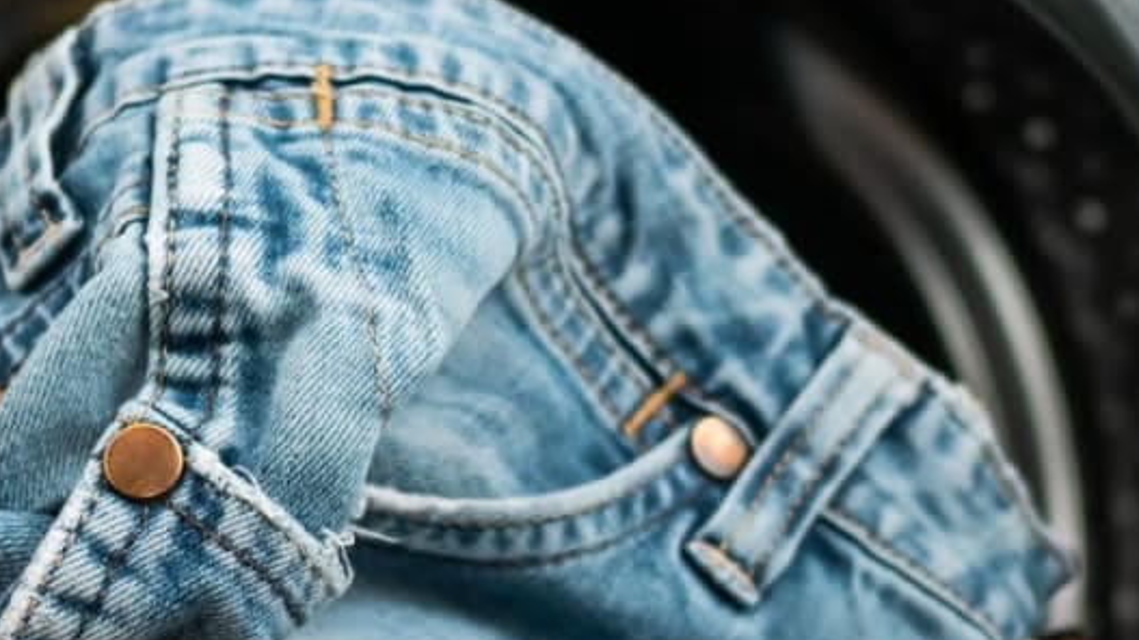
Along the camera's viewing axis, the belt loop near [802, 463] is 53.1 cm out.
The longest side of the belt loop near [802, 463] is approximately 5.3 cm.
